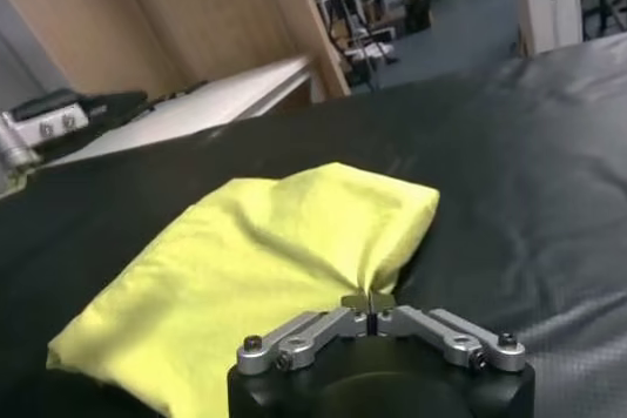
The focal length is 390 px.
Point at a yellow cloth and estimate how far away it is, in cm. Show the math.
Position in the image: (301, 240)
Endpoints: (116, 383), (383, 176)
Size in the image = √((383 - 116)² + (383 - 176)²) = 338 px
Real size ≈ 21.1 cm
Distance = focal length · real size / size in the image = 390 · 21.1 / 338 = 24.3 cm
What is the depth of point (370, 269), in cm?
25.0
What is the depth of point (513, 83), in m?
0.46
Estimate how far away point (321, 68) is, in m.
1.26
